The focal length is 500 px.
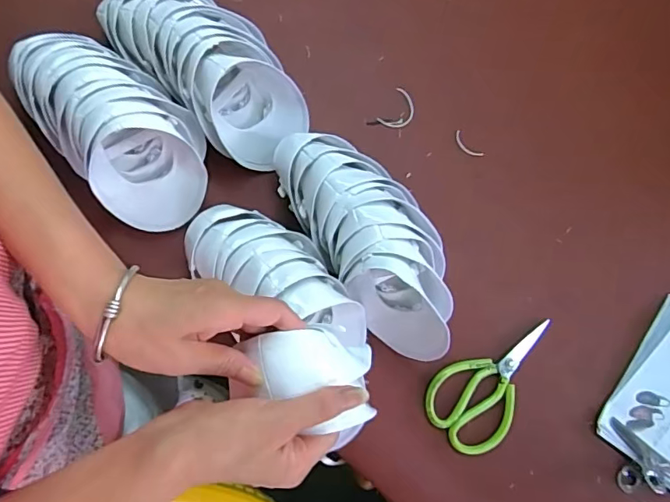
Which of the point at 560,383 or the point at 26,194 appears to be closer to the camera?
the point at 26,194

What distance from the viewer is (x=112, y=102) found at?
21.32 inches

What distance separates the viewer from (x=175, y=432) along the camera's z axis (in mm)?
328

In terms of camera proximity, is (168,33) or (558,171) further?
(558,171)

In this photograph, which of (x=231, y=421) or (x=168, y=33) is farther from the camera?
(x=168, y=33)

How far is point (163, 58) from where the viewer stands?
603mm

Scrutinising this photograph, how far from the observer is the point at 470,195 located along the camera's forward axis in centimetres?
66.1

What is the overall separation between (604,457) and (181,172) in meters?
0.617

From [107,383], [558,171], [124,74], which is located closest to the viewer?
[124,74]

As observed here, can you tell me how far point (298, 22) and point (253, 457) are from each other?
23.19 inches

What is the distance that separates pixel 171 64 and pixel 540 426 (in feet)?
2.068

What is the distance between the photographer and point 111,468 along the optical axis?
1.063 ft

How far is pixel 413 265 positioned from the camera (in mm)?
533

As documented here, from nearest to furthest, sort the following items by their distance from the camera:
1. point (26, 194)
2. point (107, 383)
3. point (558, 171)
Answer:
point (26, 194)
point (558, 171)
point (107, 383)

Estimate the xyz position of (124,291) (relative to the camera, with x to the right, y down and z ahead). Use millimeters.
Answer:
(-139, 27, 330)

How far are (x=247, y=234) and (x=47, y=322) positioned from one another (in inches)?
8.28

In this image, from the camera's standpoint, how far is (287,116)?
2.061 ft

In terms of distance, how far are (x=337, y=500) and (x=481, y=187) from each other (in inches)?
35.79

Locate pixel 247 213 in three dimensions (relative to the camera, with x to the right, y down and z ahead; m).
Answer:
(-0.101, -0.044, 0.579)

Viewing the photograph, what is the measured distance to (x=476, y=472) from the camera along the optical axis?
589mm

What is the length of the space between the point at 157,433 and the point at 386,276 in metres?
0.327

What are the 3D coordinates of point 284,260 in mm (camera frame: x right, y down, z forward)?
(-53, 10, 531)

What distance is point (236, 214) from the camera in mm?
577
